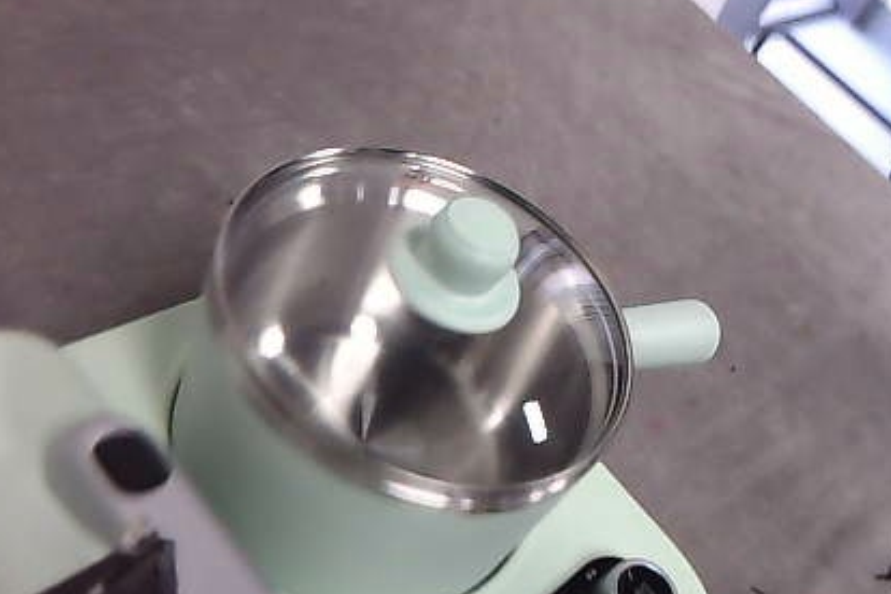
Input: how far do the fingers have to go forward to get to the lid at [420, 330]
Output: 0.207 m
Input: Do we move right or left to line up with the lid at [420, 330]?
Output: left
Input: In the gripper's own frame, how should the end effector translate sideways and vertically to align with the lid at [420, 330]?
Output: left: 0.042 m, then down: 0.047 m
